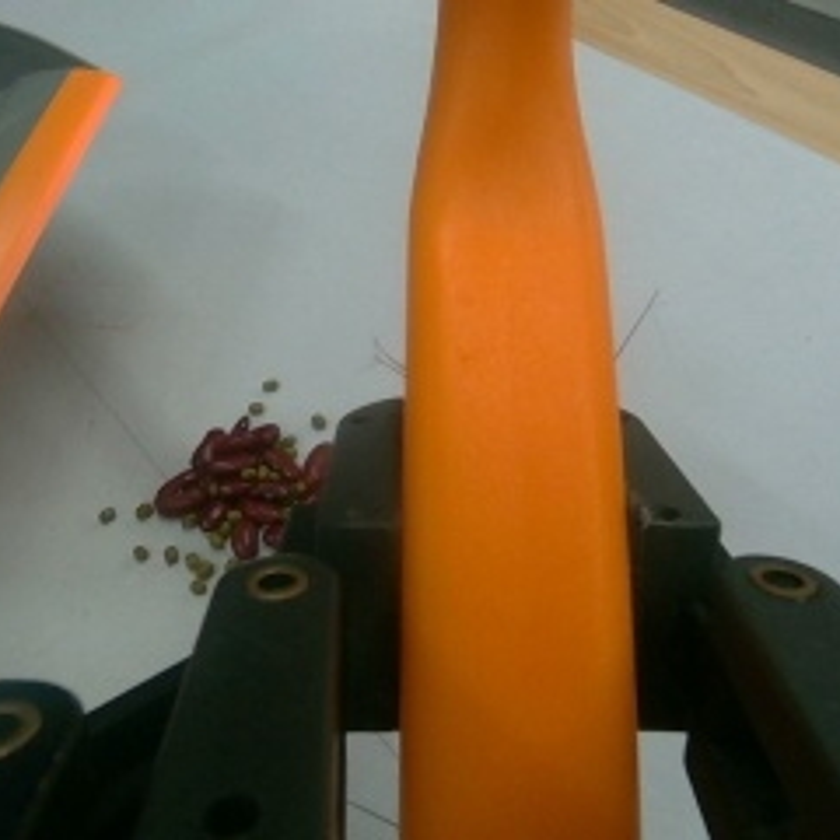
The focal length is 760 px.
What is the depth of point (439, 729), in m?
0.070
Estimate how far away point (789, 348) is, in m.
0.269
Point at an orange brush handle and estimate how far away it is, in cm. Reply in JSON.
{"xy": [516, 614], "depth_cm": 7.2}
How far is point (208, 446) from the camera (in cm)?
24.7
